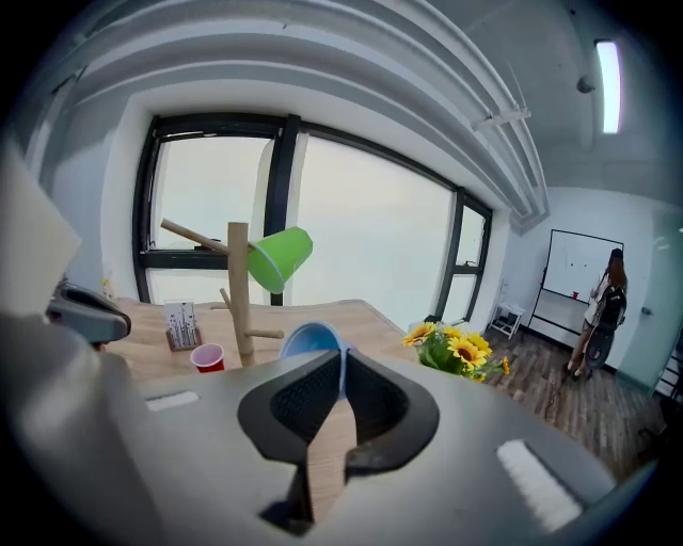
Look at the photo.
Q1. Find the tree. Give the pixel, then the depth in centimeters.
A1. (240,291), 16 centimetres

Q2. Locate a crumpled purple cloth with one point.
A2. The camera can't see the crumpled purple cloth from here.

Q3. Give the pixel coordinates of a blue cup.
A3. (311,340)

